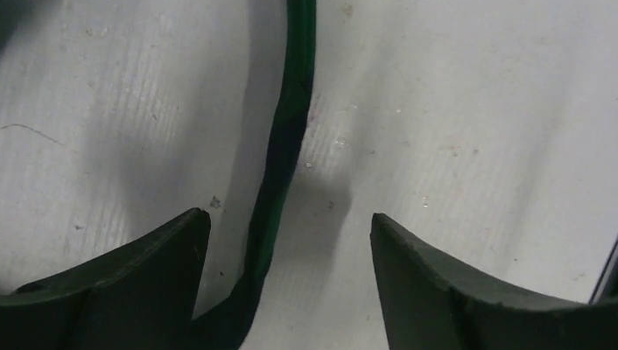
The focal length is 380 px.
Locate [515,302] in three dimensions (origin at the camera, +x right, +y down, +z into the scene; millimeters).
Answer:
(35, 22, 65)

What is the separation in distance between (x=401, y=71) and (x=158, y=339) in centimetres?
13.5

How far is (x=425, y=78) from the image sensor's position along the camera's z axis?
0.546ft

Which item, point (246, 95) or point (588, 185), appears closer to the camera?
point (246, 95)

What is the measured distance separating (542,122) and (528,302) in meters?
0.152

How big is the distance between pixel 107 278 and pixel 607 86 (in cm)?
23.5

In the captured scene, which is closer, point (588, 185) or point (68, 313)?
point (68, 313)

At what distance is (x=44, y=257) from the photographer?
140mm

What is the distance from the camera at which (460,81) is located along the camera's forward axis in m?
0.171

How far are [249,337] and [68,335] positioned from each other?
11.9 centimetres

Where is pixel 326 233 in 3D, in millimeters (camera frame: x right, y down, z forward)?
(7, 26, 169)

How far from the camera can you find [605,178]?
0.206 meters

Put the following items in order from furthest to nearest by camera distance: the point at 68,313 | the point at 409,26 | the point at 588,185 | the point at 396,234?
the point at 588,185
the point at 409,26
the point at 396,234
the point at 68,313

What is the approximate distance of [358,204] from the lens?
17.0 cm

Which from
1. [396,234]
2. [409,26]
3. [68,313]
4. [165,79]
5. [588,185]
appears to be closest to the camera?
[68,313]

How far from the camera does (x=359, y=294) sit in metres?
0.180

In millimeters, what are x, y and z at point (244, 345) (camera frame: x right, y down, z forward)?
(-29, 77, 170)

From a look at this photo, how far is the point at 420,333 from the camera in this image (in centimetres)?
8.5

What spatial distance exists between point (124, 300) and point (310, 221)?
9.5 cm

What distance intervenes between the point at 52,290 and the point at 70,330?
0.012 meters

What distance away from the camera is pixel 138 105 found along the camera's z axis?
5.45 inches

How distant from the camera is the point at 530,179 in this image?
0.632 ft

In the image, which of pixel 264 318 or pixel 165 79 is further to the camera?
pixel 264 318
